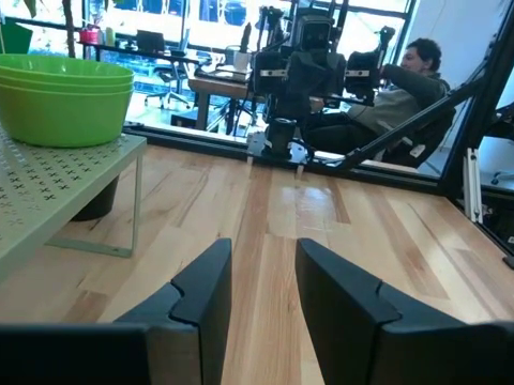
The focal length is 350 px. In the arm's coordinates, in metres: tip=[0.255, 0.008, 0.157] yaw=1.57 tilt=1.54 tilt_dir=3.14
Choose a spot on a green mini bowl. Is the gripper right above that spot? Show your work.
Green mini bowl: at (35, 86)
Going straight down, the gripper lands: below the picture
Offset right in the picture ~ -0.155 m
Offset up in the picture ~ 0.158 m
Picture right, in the arm's axes = (cos(yaw), sin(yaw)) = (cos(1.57), sin(1.57)) = (0.001, 1.000)
Picture up, in the arm's axes = (-sin(yaw), cos(yaw)) = (-1.000, 0.001)
Move = offset right * picture right + offset up * picture up = -0.155 * (0.001, 1.000) + 0.158 * (-1.000, 0.001) = (-0.158, -0.155) m
Target = tip + move = (0.255, 0.008) + (-0.158, -0.155) = (0.097, -0.147) m
Length of the move = sqrt((-0.158)**2 + (-0.155)**2) = 0.221 m
Lined up (within 0.02 m)? 0.221 >= 0.02, so no
